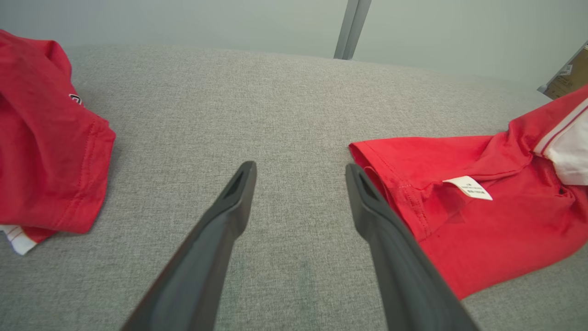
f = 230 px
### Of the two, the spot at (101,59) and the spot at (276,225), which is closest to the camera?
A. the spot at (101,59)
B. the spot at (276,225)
B

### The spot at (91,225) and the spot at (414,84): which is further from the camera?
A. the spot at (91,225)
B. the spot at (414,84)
B

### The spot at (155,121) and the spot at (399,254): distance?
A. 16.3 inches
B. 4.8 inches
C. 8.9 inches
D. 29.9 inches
C

